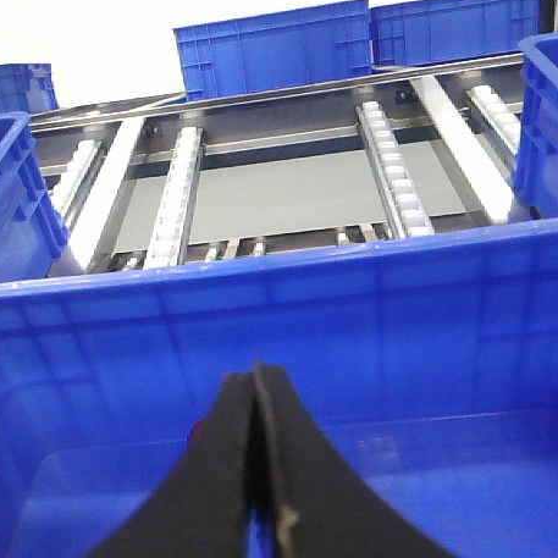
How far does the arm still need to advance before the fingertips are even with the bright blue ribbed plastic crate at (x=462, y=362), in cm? It's 26.8 cm.
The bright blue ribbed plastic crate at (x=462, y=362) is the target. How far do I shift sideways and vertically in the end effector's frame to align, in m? It's 0.147 m right and 0.148 m down in the gripper's frame.
